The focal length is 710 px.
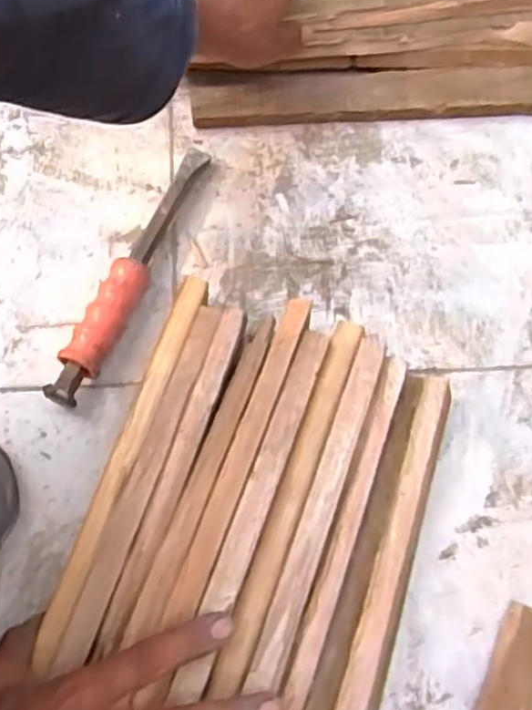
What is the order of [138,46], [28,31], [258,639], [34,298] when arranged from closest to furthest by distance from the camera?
1. [28,31]
2. [138,46]
3. [258,639]
4. [34,298]

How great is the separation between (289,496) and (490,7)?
45.1 cm

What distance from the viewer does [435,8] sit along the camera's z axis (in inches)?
23.46

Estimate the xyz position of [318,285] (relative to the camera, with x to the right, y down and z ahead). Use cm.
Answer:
(4.1, -5.7, 56.6)

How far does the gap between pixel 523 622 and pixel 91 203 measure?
17.17 inches

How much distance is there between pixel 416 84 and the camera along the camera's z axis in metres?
0.613

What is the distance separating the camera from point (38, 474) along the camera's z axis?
1.662 ft

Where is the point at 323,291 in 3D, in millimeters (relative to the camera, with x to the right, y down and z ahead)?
(45, -52, 565)

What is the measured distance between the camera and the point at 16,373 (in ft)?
1.737

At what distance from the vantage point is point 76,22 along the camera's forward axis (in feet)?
1.063

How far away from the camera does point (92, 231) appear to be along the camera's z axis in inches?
22.44

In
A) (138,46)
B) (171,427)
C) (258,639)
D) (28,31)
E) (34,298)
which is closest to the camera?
(28,31)

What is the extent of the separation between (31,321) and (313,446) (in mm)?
242

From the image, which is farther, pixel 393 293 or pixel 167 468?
pixel 393 293

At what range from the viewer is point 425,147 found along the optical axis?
61.4 centimetres

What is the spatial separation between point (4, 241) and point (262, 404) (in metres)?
0.268

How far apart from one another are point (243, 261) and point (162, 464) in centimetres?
19.0

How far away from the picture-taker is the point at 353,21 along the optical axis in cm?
58.7

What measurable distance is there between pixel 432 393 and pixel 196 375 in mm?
159

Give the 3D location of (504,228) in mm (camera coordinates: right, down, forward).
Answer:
(194, -106, 593)

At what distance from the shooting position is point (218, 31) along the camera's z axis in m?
0.474

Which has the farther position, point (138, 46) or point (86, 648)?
point (86, 648)

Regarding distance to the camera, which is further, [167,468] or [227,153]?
[227,153]
